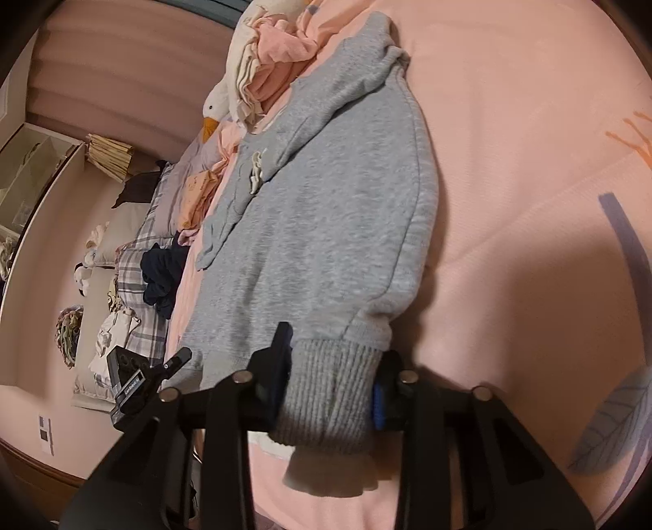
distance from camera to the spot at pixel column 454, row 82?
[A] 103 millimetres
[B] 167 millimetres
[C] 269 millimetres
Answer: [A] 103 millimetres
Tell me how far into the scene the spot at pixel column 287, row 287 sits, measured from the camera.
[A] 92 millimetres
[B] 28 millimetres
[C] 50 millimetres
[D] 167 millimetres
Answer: [D] 167 millimetres
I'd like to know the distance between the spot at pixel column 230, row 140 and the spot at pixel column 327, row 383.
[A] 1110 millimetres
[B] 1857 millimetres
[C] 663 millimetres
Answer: [C] 663 millimetres
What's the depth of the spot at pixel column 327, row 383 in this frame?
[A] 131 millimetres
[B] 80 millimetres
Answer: [B] 80 millimetres
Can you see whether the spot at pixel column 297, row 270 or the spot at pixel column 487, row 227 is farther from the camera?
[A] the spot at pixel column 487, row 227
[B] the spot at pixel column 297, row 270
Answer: [B] the spot at pixel column 297, row 270
